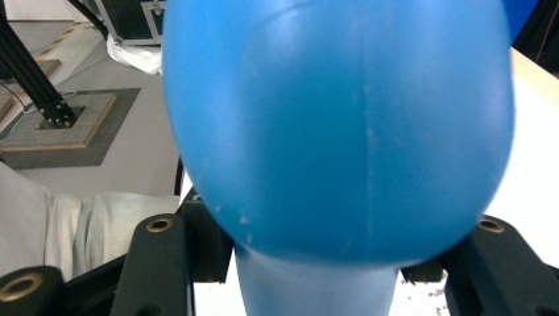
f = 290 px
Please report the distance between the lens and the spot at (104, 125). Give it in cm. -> 134.7 centimetres
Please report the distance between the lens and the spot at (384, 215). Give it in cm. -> 5.0 centimetres
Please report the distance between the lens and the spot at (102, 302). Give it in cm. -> 6.5 centimetres
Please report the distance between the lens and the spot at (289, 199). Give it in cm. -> 5.0 centimetres
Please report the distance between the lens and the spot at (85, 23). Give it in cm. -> 218.0 centimetres
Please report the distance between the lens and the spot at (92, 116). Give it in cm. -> 137.0 centimetres
